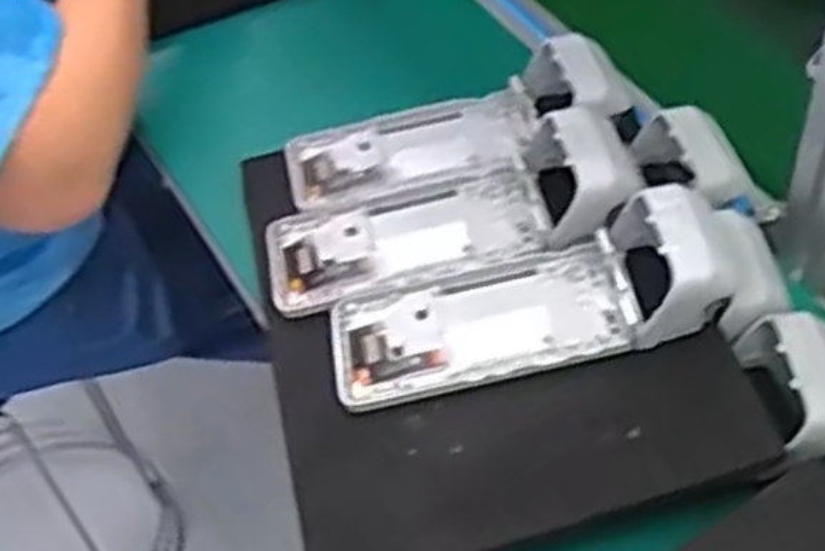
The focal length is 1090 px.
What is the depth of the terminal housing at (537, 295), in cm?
62.1
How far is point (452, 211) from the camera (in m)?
0.645
